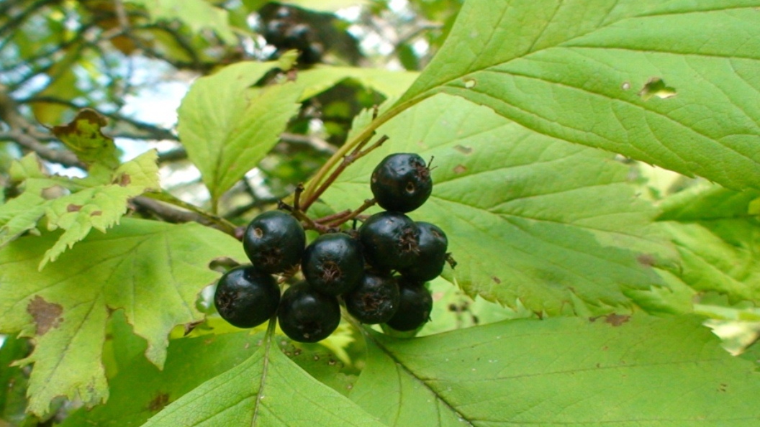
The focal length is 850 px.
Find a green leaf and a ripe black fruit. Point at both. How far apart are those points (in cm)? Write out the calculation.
Green leaf: at (523, 210), depth ~ 15.4 cm
Ripe black fruit: at (273, 241), depth ~ 12.7 cm
Offset across the image ~ 4.4 cm
Depth offset = 15.4 - 12.7 = 2.7 cm
Total distance = sqrt(offset across the image**2 + depth offset**2) = sqrt(4.4**2 + 2.7**2) = 5.2 cm
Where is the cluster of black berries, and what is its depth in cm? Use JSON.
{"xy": [342, 264], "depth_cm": 12.7}
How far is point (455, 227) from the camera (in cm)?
15.4
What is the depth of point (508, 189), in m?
0.156
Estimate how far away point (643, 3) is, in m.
0.125
